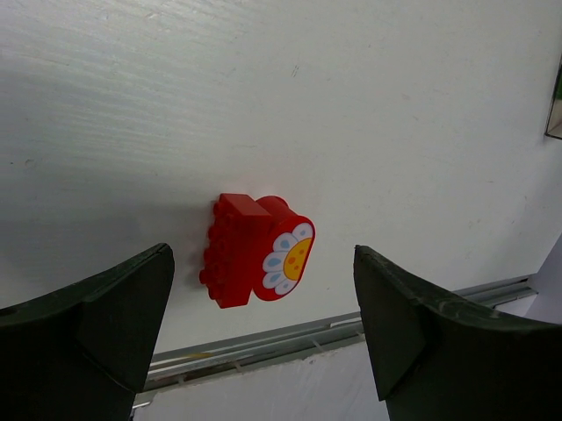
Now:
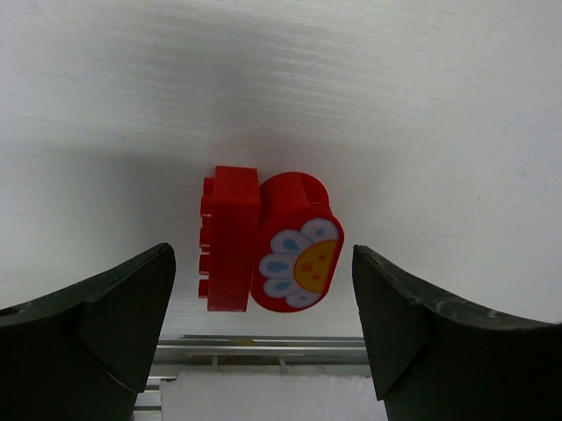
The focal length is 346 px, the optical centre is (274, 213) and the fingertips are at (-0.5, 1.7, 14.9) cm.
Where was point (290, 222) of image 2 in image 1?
[287, 227]
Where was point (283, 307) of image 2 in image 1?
[272, 296]
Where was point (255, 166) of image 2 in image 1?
[246, 192]
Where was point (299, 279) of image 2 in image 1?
[285, 270]
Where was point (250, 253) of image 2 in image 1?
[259, 254]
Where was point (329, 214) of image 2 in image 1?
[308, 219]
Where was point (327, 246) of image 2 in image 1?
[305, 242]
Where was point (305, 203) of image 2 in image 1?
[294, 213]
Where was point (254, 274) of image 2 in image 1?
[258, 271]
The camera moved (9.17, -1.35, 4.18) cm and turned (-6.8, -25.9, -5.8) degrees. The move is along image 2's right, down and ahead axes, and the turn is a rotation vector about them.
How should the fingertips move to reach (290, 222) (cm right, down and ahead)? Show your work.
In image 1: (287, 227)
Lens distortion: small
With the camera's turn undone = (287, 227) rotated by (6.8, 25.9, 5.8) degrees = (459, 195)
Parallax in x = 459 − 290 = 169 px
Pixels from centre = 459 − 274 = 185 px
Depth = (focal length × move right − pixels from centre × move ahead) ÷ parallax = (346 × 9.17 − 185 × 4.18) ÷ 169 = (3172.82 − 773.3) ÷ 169 = 2399.52 ÷ 169 = 14.2 cm
Right of the camera = (x − centre x) × depth ÷ focal length = (290 − 274) × 14.2 ÷ 346 = 0.7 cm
Down from the camera = (y − centre y) × depth ÷ focal length = (222 − 213) × 14.2 ÷ 346 = 0.4 cm
From the fingertips = (right, down, depth) − fingertips = (0.7, 0.4, 14.2) − (-0.5, 1.7, 14.9) = (1.2, -1.3, -0.7) cm
If I closed now, would that point be between the fingertips? maybe
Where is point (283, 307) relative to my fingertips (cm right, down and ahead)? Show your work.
In image 1: (272, 296)
Lens distortion: small
With the camera's turn undone = (272, 296) rotated by (6.8, 25.9, 5.8) degrees = (430, 267)
Parallax in x = 430 − 283 = 147 px
Pixels from centre = 430 − 274 = 156 px
Depth = (focal length × move right − pixels from centre × move ahead) ÷ parallax = (346 × 9.17 − 156 × 4.18) ÷ 147 = (3172.82 − 652.08) ÷ 147 = 2520.74 ÷ 147 = 17.1 cm
Right of the camera = (x − centre x) × depth ÷ focal length = (283 − 274) × 17.1 ÷ 346 = 0.4 cm
Down from the camera = (y − centre y) × depth ÷ focal length = (307 − 213) × 17.1 ÷ 346 = 4.6 cm
From the fingertips = (right, down, depth) − fingertips = (0.4, 4.6, 17.1) − (-0.5, 1.7, 14.9) = (0.9, 2.9, 2.2) cm
If I closed now, would that point be between the fingertips? no
